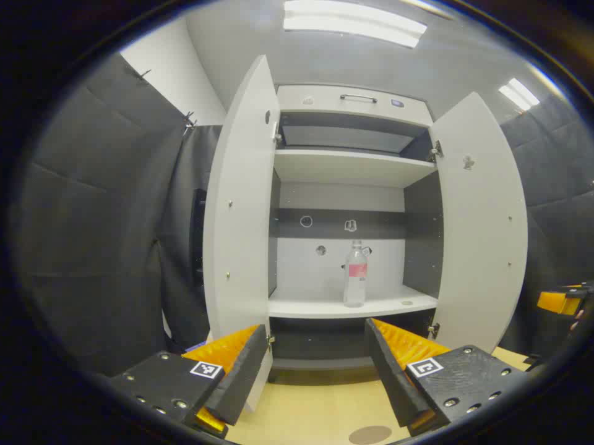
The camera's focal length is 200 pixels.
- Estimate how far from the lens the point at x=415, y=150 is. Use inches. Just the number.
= 23
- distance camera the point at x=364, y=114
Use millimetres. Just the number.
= 497
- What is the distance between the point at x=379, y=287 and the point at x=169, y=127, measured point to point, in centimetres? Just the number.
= 146
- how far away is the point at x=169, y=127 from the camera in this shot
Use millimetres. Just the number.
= 883
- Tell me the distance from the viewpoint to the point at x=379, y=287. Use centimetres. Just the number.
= 67
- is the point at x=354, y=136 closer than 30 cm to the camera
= No.
